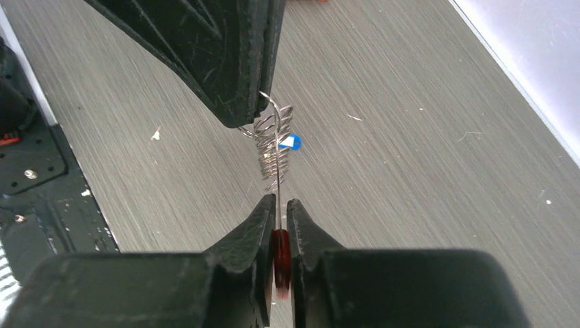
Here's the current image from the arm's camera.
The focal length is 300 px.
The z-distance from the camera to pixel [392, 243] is forty-two centimetres.
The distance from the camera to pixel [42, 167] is thirty-six centimetres.
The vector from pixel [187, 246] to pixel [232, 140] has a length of fifteen centimetres.
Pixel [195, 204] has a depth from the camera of thirty-eight centimetres.
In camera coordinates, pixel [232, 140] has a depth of forty-two centimetres.
